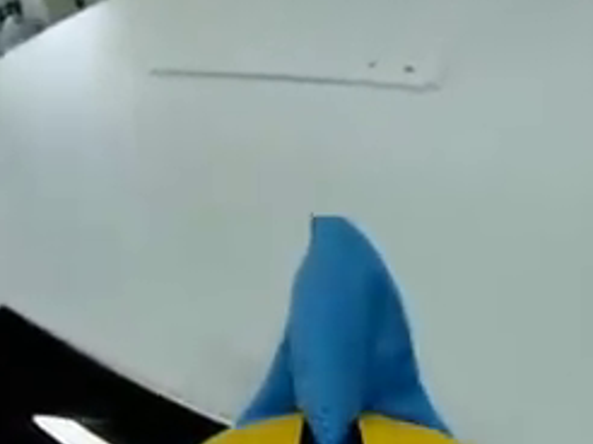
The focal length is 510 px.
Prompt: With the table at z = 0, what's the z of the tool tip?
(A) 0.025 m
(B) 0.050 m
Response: (B)

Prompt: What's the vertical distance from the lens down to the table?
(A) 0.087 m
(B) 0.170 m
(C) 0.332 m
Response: (B)

